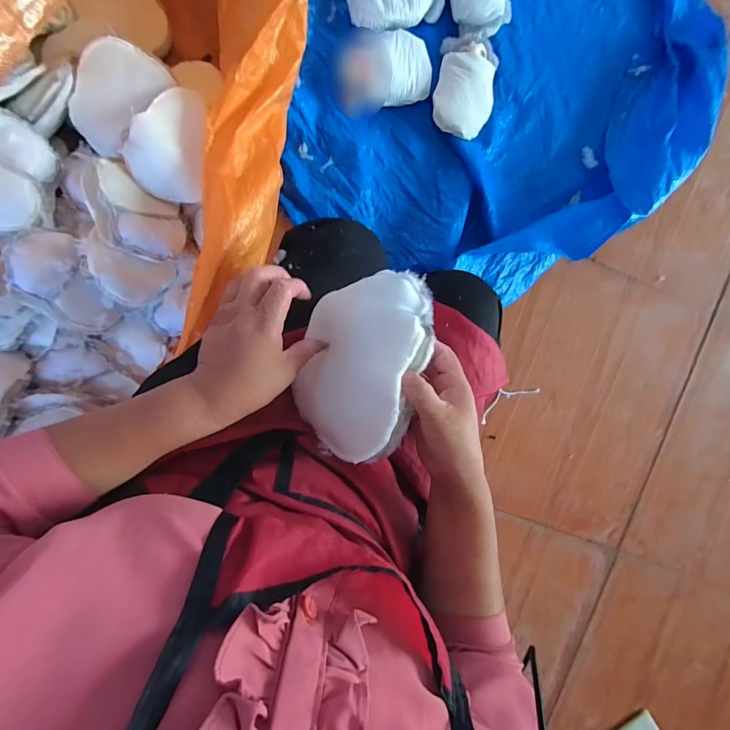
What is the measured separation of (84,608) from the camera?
17.8cm

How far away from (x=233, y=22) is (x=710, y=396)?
124.9cm

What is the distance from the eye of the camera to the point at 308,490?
349mm

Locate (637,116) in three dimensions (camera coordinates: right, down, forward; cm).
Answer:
(56.2, -51.2, 77.8)

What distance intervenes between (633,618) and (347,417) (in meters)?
0.99

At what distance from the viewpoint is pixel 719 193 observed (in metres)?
0.83

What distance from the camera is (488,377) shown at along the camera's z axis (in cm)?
44.4

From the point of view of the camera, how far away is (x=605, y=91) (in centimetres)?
79.8

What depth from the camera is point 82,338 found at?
26.03 inches

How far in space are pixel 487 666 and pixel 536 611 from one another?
0.67 m

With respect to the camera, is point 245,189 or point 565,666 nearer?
point 245,189

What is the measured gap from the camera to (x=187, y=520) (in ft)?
0.81

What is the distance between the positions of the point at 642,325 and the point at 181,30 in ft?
3.66

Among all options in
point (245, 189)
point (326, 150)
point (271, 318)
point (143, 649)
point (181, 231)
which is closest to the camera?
point (143, 649)

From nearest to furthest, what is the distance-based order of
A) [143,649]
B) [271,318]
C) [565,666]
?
[143,649] < [271,318] < [565,666]

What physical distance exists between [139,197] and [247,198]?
0.20 m

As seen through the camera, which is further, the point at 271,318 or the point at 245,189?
the point at 245,189

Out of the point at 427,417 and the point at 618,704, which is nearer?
the point at 427,417

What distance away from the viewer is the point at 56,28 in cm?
64.0

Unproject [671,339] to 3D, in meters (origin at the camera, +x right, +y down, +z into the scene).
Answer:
(0.701, -0.057, 0.864)

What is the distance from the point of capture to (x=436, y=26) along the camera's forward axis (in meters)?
0.75

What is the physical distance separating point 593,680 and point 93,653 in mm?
1130

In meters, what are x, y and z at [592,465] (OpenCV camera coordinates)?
(0.519, 0.229, 0.862)
